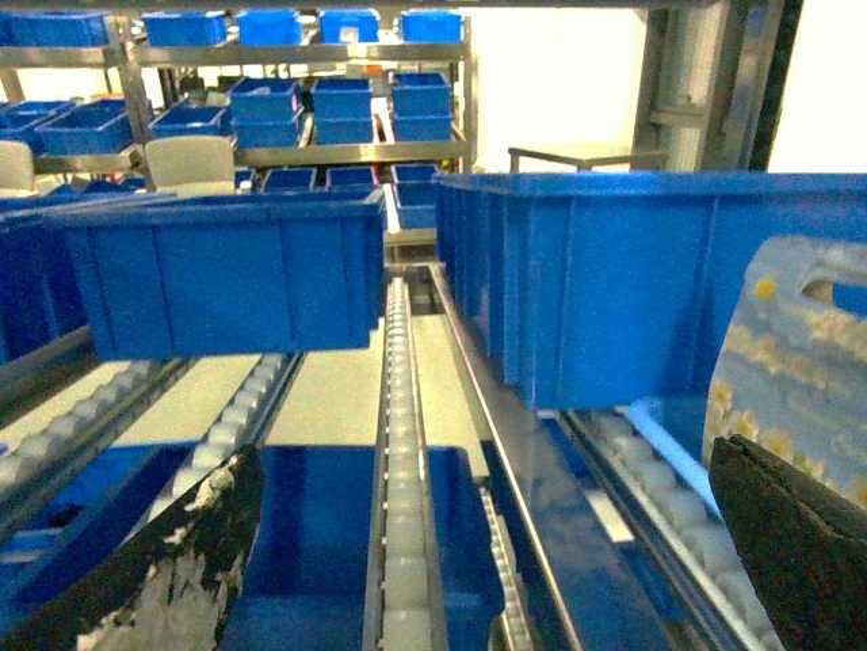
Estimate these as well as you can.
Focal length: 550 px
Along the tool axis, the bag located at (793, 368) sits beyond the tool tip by 14.6 cm.
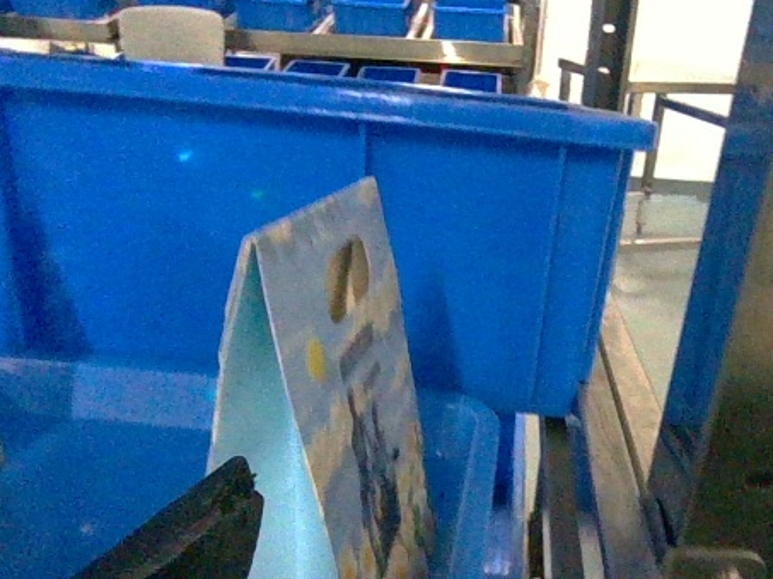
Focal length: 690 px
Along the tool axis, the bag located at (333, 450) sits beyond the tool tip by 6.6 cm.
